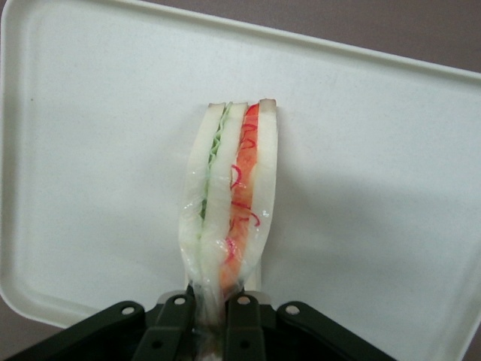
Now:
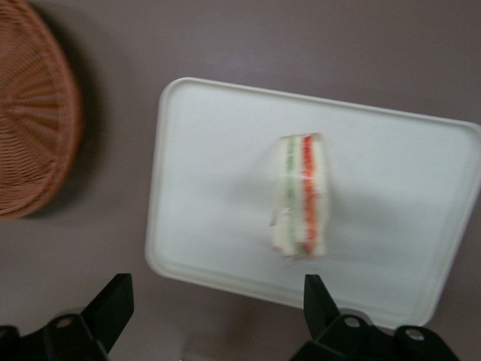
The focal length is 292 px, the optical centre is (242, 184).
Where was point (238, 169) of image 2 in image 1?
[140, 151]
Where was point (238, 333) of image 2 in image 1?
out of view
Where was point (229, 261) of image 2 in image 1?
[128, 298]
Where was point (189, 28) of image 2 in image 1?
out of view
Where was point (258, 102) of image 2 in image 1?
[172, 35]
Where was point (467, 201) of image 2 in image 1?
out of view
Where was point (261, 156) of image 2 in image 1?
[176, 129]
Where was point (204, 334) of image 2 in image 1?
out of view
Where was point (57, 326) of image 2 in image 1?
on the gripper
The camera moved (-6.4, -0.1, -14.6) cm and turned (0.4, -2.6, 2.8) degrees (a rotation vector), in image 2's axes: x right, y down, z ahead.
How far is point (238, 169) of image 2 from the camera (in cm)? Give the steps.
Match in image 1: (140, 151)
Lens distortion: small
Without the rotation = (140, 151) rotated by (-0.4, 2.6, -2.8) degrees = (153, 158)
Disparity in x = 153 - 238 = -85 px
Pixels from centre = 153 - 242 = -89 px
Depth = (focal length * move right - pixels from centre * move ahead) / disparity = (292 * (-6.4) - (-89) * (-14.6)) / (-85) = (-1868.8 - 1299.4) / (-85) = -3168.2 / (-85) = 37.3 cm
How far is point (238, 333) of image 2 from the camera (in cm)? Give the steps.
Match in image 1: out of view, so can't triangulate
Estimated depth ≈ 42.0 cm
